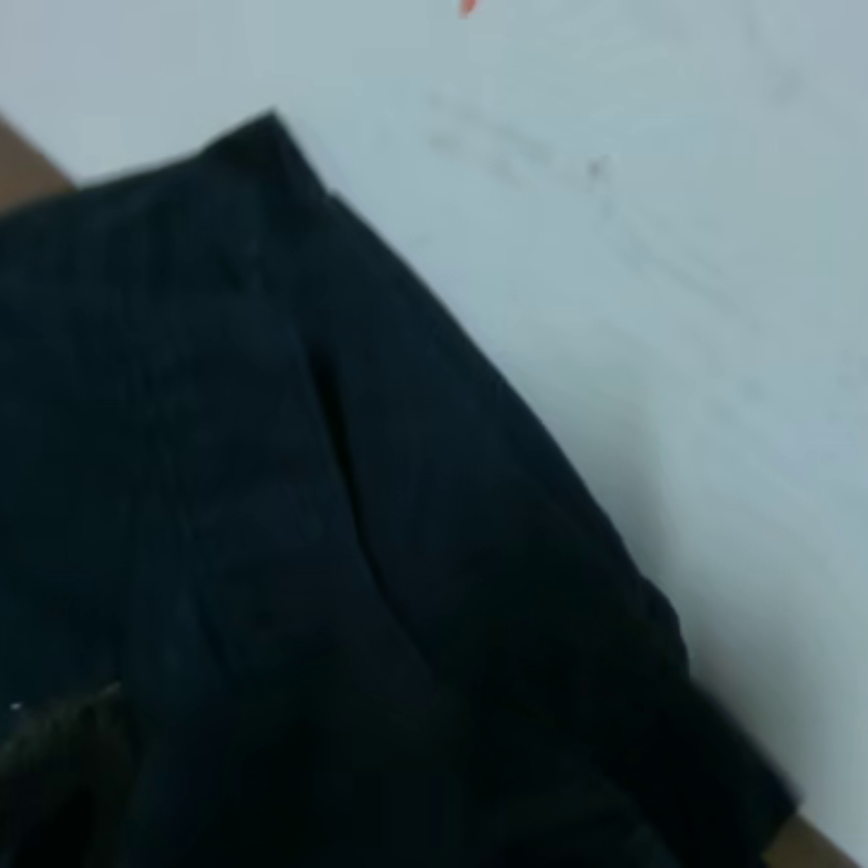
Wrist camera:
is it lined up with the dark garment at [321, 502] within 2 in or not
True or false?
False

The dark garment at [321, 502]: how far in front of the fingers, along the direction the hand points?
That'd be 4.5 in.

